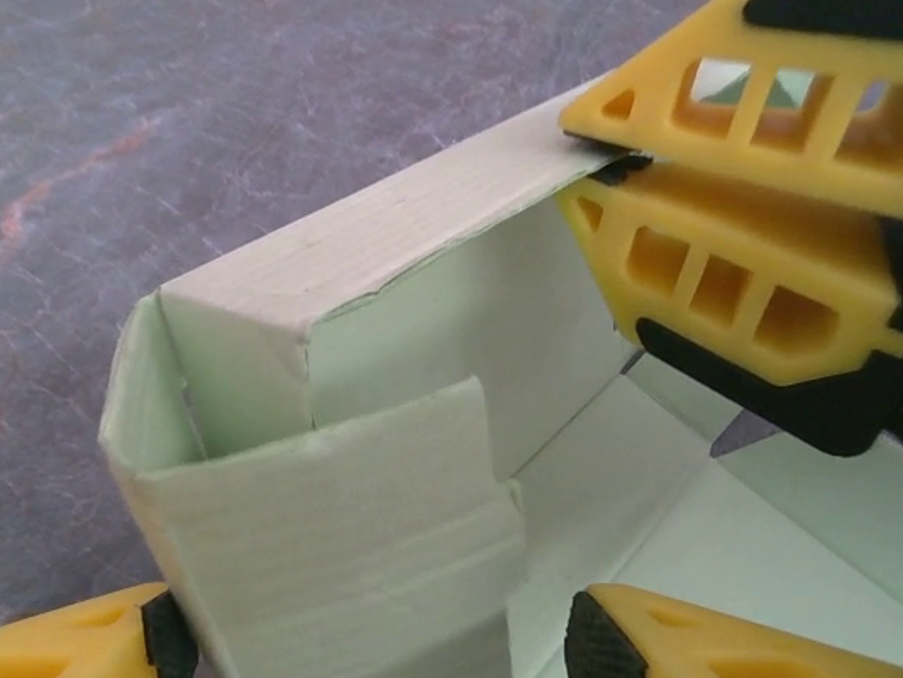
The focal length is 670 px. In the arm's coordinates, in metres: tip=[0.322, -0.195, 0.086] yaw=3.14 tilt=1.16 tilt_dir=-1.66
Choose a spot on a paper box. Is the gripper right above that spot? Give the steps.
Paper box: pixel (382, 443)
Where the gripper would land: (384, 614)
Error right in the image ≈ -0.006 m
Error up in the image ≈ 0.008 m
Image right, in the arm's axes = (cos(yaw), sin(yaw)) = (cos(3.14), sin(3.14)) = (-1.000, 0.002)
Image up, in the arm's axes = (-sin(yaw), cos(yaw)) = (-0.002, -1.000)
Move = error right × image right + error up × image up = -0.006 × (-1.000, 0.002) + 0.008 × (-0.002, -1.000) = (0.006, -0.008) m
Target = tip + move = (0.322, -0.195) + (0.006, -0.008) = (0.328, -0.203) m
Distance to move = √(0.006² + (-0.008)²) = 0.010 m
Lined up (within 0.02 m)? 0.010 < 0.02, so yes
